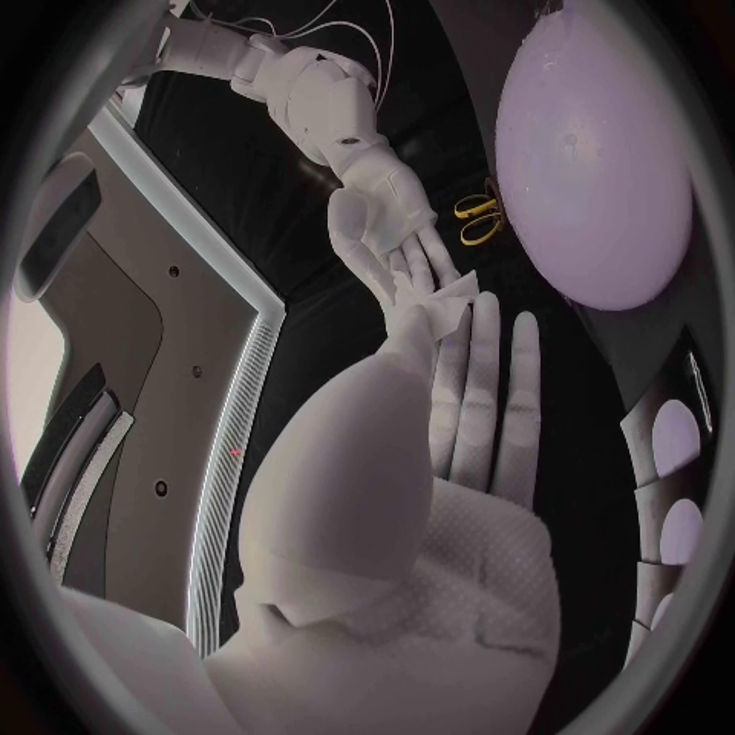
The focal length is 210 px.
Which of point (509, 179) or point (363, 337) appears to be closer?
point (509, 179)

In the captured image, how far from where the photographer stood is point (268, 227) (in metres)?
1.242

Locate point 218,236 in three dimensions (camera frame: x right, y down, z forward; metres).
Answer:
(-1.186, -0.828, 1.242)

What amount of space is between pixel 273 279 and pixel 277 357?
576mm

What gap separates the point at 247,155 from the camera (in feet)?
2.777

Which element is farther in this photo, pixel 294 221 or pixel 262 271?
pixel 262 271

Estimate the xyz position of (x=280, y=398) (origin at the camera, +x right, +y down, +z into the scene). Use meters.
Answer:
(-0.565, 0.153, 1.243)

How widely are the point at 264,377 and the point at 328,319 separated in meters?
0.680

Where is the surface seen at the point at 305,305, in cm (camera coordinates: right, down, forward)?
(-52.6, -41.4, 161.7)

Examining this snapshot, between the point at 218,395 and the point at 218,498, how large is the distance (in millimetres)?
543

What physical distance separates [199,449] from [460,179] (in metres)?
2.001

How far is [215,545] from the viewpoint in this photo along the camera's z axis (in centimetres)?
89.2

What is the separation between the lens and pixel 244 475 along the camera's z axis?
1144mm

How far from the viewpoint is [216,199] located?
41.67 inches

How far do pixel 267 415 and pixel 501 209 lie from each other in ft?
4.677

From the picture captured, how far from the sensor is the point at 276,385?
53.67 inches

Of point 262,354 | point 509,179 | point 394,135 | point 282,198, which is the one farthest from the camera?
point 262,354

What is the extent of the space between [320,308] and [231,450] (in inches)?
39.58

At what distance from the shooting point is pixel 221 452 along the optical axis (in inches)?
43.93

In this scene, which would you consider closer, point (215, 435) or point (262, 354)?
point (215, 435)

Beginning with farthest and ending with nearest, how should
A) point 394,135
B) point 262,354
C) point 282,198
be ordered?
point 262,354
point 282,198
point 394,135

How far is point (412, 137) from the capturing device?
31.39 inches

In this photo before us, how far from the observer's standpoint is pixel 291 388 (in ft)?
4.001
